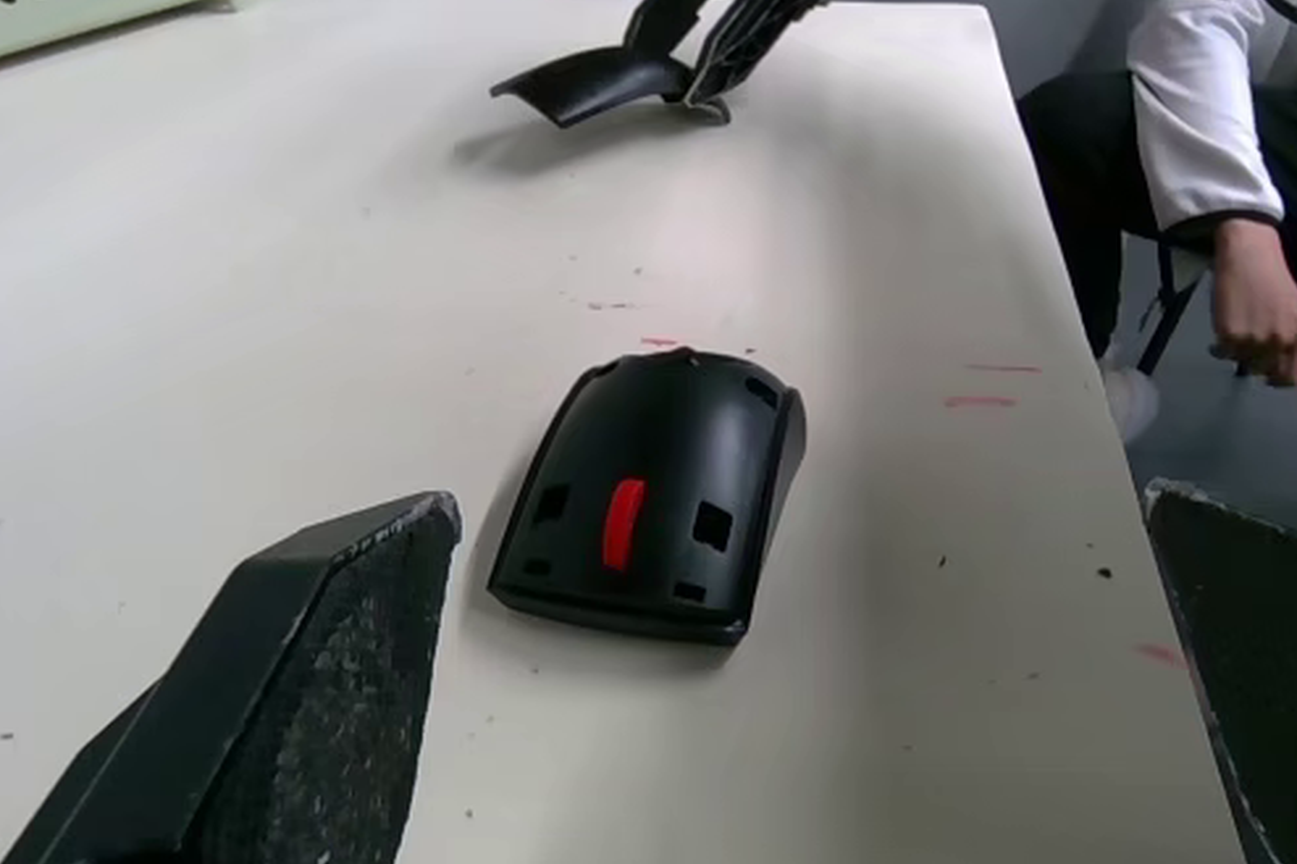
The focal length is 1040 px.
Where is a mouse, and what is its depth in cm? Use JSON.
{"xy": [662, 471], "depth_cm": 22.8}
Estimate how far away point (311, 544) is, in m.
0.08
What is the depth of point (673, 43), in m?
0.48
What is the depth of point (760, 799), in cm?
18.7
